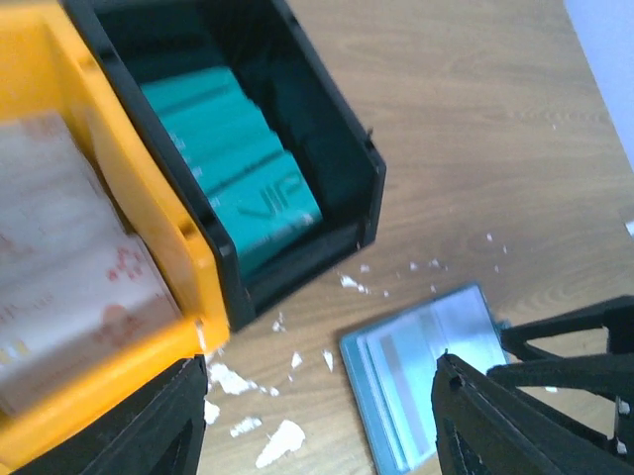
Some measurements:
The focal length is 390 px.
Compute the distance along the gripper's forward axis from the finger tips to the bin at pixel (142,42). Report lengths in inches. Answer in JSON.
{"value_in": 7.3}

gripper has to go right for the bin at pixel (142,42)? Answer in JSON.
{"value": false}

